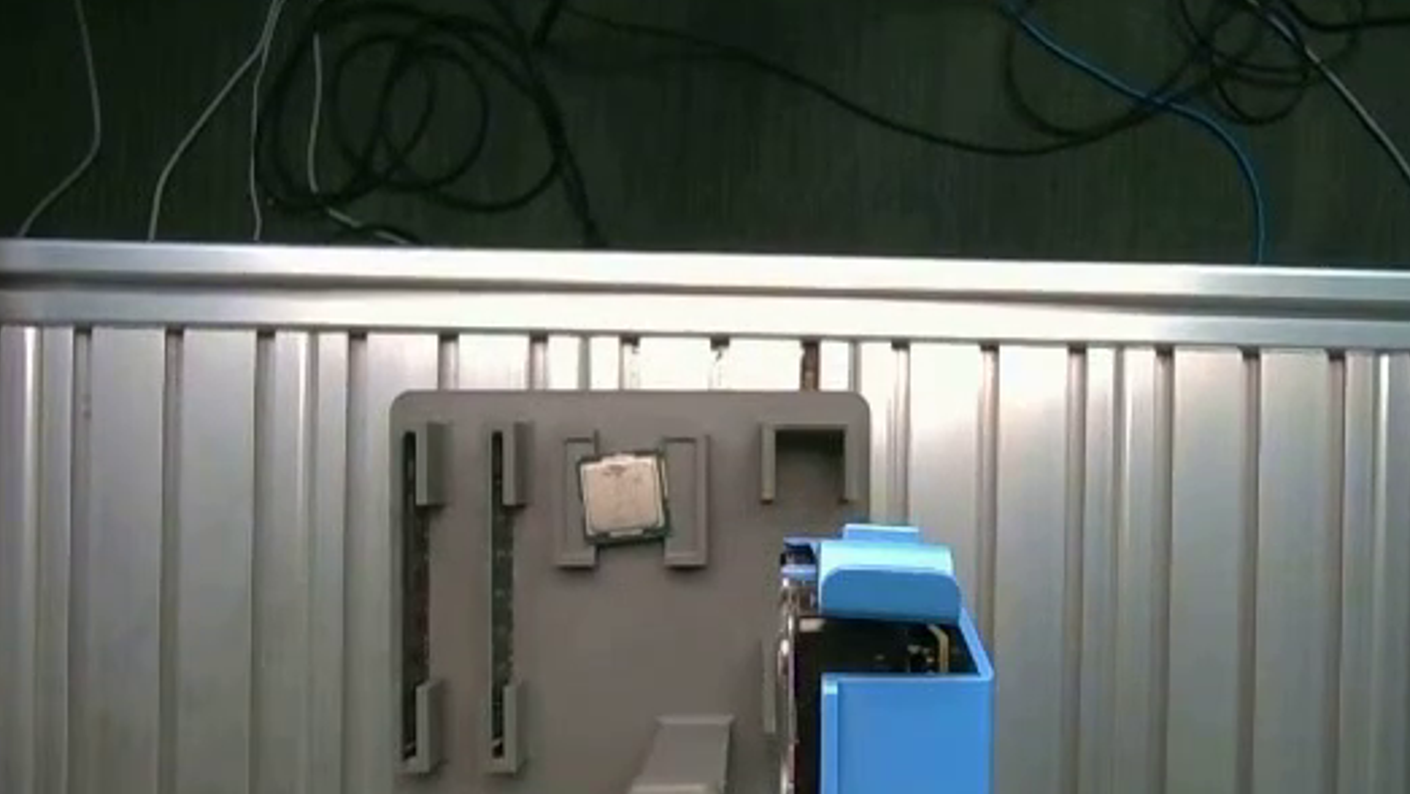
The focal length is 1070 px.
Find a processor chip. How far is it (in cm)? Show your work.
Position in the image: (622, 484)
Edges: (580, 501), (667, 494)
Size in pixels = sqrt((667 - 580)**2 + (501 - 494)**2) = 87 px
Physical size ~ 3.7 cm
Depth = focal length * physical size / size in pixels = 1070 * 3.7 / 87 = 45.5 cm
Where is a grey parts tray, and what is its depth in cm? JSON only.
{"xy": [584, 646], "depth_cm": 46.2}
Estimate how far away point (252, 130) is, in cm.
131.0
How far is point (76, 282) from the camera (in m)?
0.47
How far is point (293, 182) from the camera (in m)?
1.31
